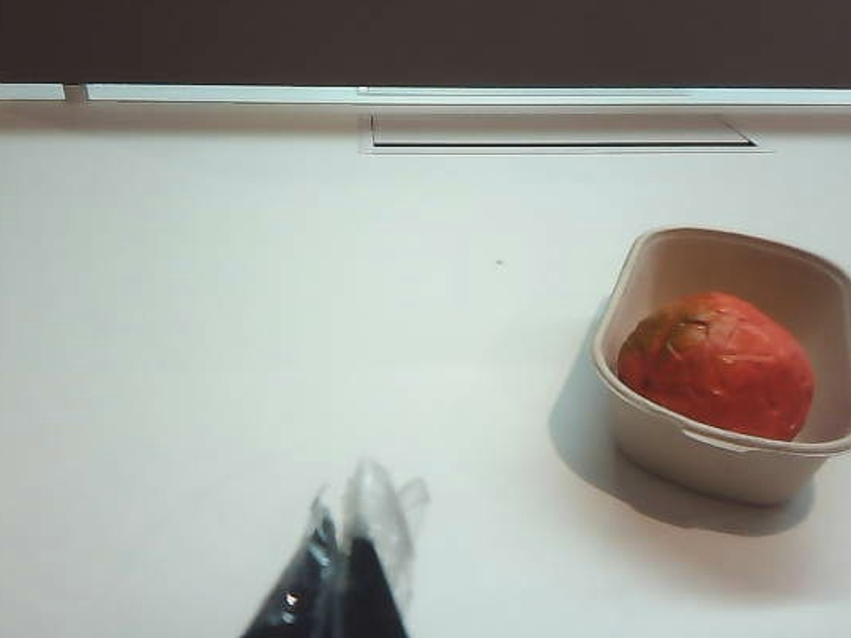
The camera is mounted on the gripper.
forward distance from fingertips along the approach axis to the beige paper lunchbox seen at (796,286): 28.3 centimeters
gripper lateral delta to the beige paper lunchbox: right by 22.3 centimeters
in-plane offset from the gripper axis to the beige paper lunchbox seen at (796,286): right by 22.3 centimeters, down by 12.8 centimeters
